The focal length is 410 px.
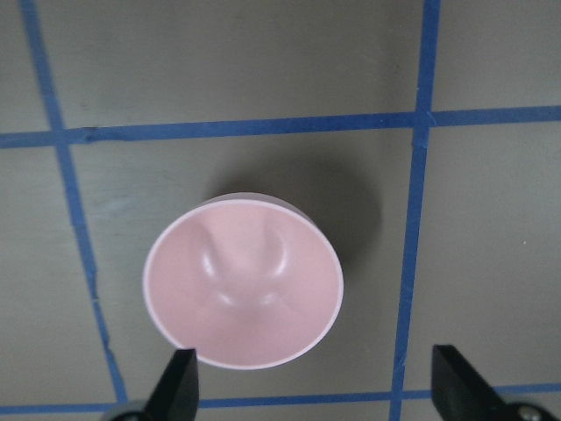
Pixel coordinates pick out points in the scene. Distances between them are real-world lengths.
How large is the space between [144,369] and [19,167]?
0.603 ft

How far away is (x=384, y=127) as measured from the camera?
260 millimetres

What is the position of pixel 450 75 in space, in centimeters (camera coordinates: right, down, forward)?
(10.3, -8.3, 24.8)

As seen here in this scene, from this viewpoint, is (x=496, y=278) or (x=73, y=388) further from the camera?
(x=73, y=388)

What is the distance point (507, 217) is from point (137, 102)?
260mm

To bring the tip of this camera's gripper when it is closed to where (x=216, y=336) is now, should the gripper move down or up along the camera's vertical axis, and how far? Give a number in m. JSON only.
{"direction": "down", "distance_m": 0.028}

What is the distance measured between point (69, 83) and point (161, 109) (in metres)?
0.057

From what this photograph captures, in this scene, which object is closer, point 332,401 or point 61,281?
point 61,281

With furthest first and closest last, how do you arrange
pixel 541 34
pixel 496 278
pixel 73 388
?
1. pixel 73 388
2. pixel 496 278
3. pixel 541 34

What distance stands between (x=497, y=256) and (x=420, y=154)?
0.101 metres

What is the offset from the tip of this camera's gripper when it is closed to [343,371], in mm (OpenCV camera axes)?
(39, 75, 178)

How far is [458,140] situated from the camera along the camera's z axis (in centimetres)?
26.3

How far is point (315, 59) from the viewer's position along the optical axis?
0.244 meters

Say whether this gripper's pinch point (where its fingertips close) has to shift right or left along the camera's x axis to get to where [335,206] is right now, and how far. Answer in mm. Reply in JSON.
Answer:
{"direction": "right", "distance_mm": 25}

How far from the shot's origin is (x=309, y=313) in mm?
278

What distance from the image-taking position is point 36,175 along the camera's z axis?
272mm

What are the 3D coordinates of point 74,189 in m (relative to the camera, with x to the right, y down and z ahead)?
(-0.140, -0.015, 0.276)

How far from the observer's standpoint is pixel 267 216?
0.277 meters

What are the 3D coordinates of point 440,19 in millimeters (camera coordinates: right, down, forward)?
(92, -112, 236)

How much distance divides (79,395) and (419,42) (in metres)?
0.378

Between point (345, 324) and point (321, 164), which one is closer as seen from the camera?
point (321, 164)

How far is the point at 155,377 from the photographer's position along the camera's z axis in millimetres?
340

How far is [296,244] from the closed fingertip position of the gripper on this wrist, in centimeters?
12.4

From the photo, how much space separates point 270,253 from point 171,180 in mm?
85

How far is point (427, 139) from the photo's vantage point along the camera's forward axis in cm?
26.3

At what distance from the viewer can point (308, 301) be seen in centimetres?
27.9

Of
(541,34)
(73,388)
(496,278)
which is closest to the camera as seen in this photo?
(541,34)
